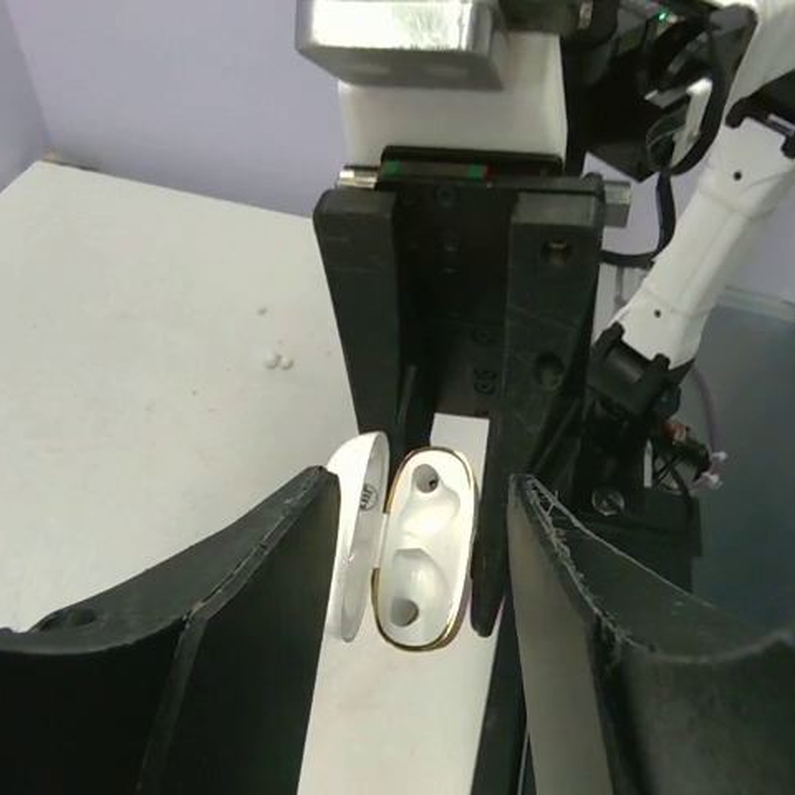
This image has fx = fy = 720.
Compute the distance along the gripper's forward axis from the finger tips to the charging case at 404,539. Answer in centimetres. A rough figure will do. approx. 1 centimetre
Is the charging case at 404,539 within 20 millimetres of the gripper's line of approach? no
